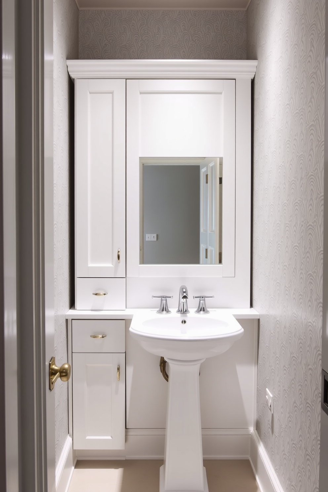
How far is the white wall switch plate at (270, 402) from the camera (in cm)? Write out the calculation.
Endpoints: (266, 388), (272, 414)
Physical span ≈ 12.2 cm
Span in the image = √((272 - 266)² + (414 - 388)²) = 27 px
Focal length ≈ 370 px
Distance from the camera = focal length · physical span / span in the image = 370 · 12.2 / 27 = 167.2 cm
